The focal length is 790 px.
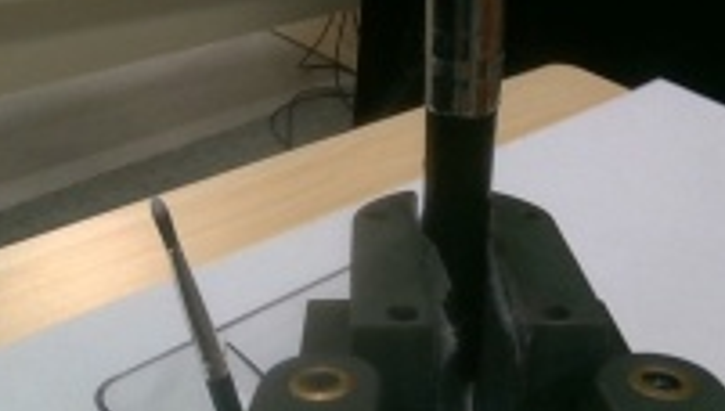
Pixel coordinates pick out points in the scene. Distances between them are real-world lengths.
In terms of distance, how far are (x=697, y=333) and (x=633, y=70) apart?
951mm

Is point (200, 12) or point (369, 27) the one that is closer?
point (369, 27)

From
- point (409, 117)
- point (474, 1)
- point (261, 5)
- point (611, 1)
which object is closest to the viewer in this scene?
point (474, 1)

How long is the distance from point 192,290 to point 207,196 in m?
0.295

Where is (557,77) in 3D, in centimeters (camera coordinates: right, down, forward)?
(18.2, -12.0, 72.9)

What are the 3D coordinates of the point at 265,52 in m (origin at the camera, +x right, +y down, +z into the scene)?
(-0.283, -0.447, 2.286)

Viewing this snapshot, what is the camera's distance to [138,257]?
0.450 metres

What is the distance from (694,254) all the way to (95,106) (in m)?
1.697

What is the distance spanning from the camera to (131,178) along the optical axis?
171.5 cm

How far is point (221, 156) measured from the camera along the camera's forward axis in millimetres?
1831

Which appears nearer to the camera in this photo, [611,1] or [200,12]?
[611,1]

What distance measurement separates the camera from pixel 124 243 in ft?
1.507

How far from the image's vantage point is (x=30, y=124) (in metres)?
1.815

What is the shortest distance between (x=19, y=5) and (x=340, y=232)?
1.164m

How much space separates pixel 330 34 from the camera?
222.2cm

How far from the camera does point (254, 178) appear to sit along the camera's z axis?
533 millimetres

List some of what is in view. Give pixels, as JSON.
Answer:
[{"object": "brush", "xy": [463, 138]}]

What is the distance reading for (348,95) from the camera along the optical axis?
2154mm
